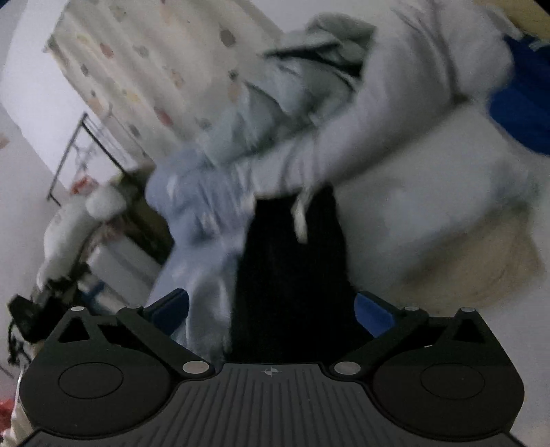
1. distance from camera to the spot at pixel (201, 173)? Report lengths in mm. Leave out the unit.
838
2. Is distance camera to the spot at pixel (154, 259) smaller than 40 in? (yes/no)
no
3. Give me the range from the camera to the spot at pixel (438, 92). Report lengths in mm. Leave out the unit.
532
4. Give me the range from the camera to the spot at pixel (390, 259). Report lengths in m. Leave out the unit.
0.343
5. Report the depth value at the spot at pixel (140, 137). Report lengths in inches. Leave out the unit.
53.3
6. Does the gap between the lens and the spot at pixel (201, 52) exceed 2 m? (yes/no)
no
